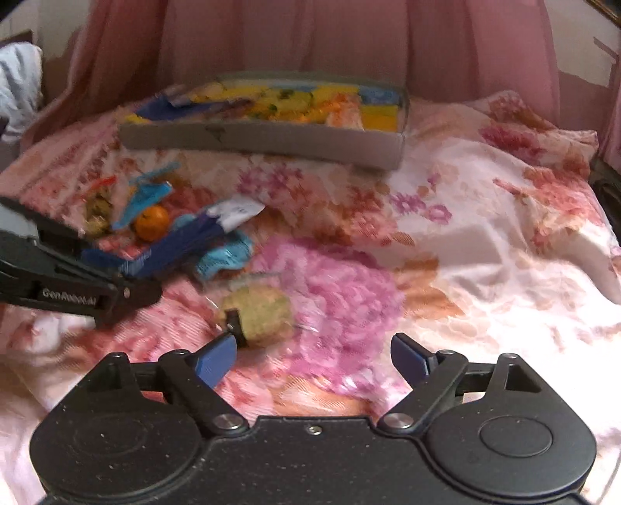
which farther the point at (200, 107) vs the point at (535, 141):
the point at (200, 107)
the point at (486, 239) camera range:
221 mm
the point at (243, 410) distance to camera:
136 mm
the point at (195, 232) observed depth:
219 mm
